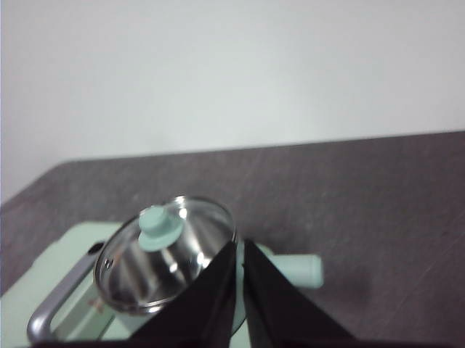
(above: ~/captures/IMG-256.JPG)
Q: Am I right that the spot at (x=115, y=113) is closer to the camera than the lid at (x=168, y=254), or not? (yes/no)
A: No
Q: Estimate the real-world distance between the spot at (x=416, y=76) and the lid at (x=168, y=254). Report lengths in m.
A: Around 0.563 m
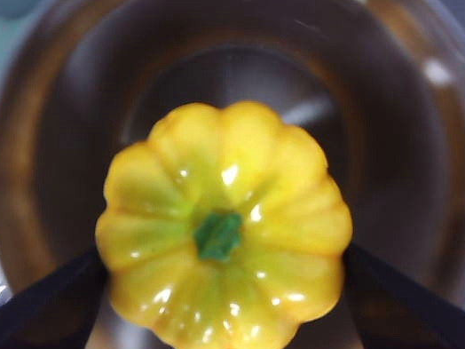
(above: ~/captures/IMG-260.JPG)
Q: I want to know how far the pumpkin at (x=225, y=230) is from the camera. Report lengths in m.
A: Around 0.097 m
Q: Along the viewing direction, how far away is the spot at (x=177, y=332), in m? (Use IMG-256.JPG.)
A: Around 0.068 m
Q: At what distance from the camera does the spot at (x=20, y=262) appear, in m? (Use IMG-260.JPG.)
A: Around 0.133 m
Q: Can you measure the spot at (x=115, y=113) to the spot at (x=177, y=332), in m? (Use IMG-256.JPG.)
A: Around 0.901 m
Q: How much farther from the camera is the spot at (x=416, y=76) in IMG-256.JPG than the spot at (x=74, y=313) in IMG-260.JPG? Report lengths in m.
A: 0.520 m
